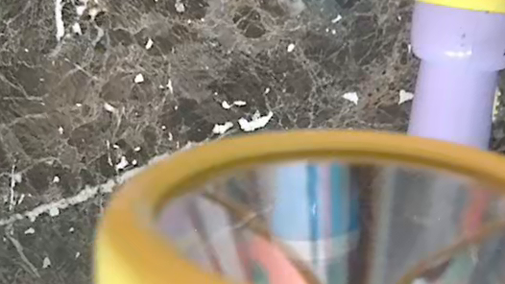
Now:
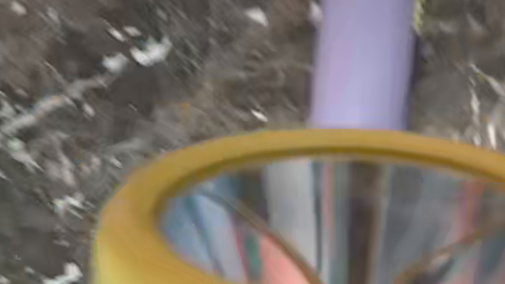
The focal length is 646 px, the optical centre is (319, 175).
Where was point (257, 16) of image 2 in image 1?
[351, 97]
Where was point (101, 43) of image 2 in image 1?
[212, 112]
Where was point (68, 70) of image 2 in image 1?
[180, 133]
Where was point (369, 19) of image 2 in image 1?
[453, 107]
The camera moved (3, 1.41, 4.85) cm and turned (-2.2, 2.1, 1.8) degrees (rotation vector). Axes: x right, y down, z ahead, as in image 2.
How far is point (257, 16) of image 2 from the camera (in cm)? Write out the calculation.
In image 1: (351, 97)
Lens distortion: small, but non-square pixels can throw off triangulation
Depth by eye ≈ 27.9 cm
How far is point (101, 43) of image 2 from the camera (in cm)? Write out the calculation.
In image 1: (212, 112)
Lens distortion: small, but non-square pixels can throw off triangulation
Depth by eye ≈ 31.0 cm
